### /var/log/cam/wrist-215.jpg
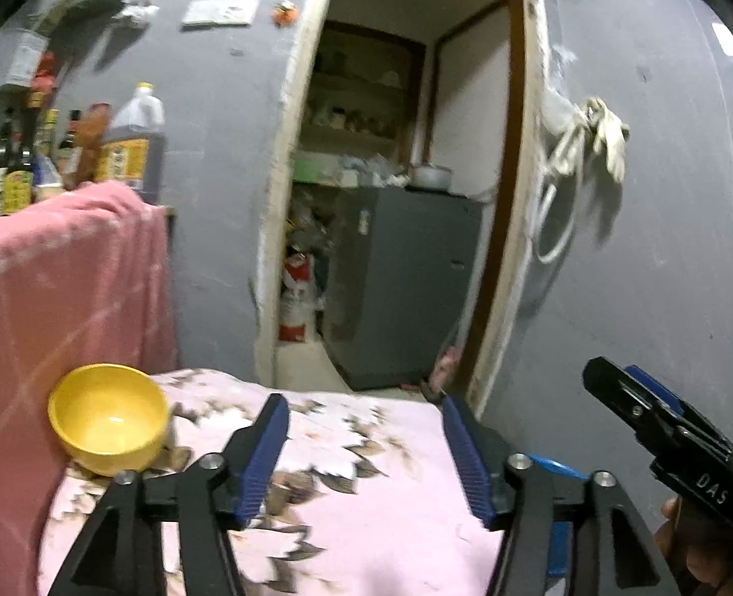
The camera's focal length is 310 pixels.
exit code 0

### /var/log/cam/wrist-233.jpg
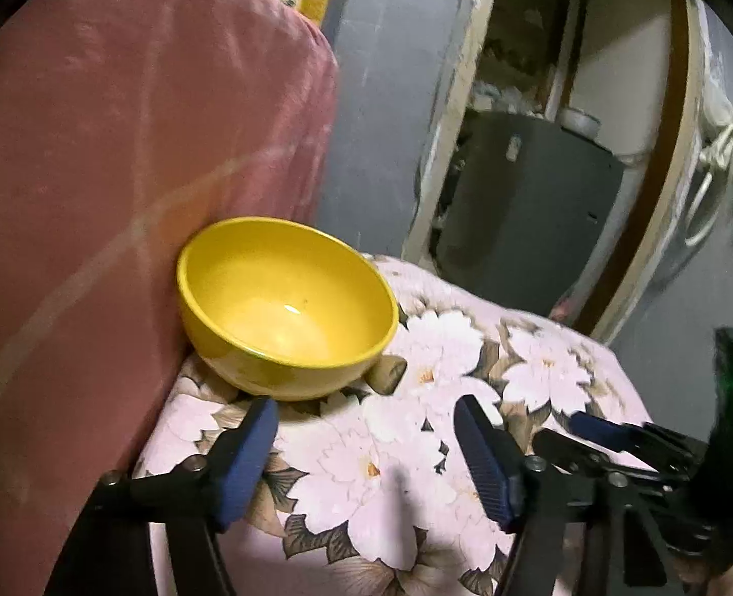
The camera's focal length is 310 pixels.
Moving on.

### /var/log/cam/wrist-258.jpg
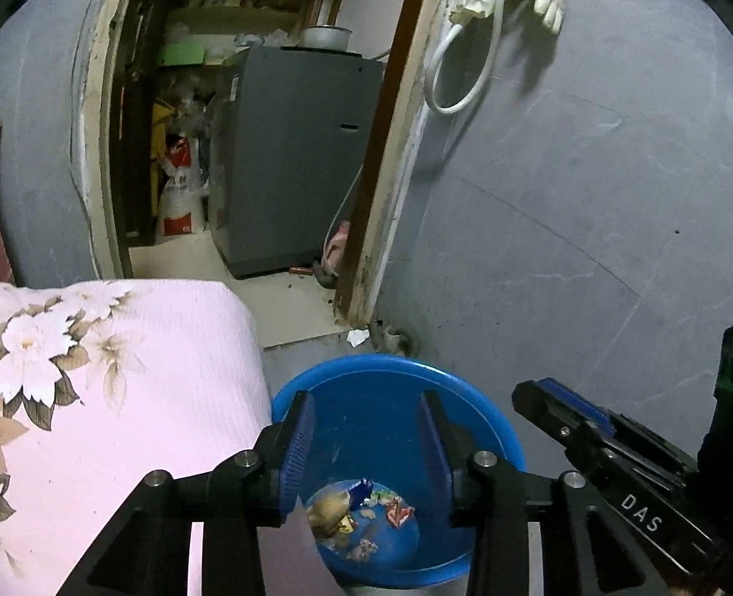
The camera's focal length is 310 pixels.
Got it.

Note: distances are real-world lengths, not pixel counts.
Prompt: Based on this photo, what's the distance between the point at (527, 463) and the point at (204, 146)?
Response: ~1763 mm

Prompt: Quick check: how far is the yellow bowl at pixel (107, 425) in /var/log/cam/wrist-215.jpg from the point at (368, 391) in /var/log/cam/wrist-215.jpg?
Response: ~1149 mm

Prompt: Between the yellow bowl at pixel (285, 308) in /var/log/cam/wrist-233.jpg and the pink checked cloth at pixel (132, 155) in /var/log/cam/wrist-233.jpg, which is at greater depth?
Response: The yellow bowl

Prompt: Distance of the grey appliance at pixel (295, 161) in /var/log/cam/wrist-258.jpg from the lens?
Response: ~961 mm

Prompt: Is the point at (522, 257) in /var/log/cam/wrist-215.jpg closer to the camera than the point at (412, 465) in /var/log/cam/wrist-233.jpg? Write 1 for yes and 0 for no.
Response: 0

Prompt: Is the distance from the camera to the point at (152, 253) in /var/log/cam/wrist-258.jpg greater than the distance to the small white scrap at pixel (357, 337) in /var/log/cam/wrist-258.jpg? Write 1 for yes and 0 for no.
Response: 1

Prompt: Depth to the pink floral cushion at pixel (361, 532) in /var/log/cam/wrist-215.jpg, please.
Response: ~218 mm

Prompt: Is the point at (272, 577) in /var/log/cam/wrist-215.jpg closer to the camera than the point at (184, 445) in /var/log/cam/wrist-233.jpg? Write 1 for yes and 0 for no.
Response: 0

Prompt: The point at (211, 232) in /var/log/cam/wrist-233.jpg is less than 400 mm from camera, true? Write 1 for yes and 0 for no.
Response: 1

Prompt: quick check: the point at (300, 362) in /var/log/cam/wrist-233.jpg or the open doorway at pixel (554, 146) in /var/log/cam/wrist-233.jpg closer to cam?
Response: The point at (300, 362) in /var/log/cam/wrist-233.jpg

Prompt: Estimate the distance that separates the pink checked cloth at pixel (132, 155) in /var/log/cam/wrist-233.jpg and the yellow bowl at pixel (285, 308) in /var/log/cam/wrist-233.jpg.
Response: ~178 mm

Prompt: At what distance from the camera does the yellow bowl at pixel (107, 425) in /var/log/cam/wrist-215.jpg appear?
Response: ~244 mm

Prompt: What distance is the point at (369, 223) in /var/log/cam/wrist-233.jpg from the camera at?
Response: ~633 mm

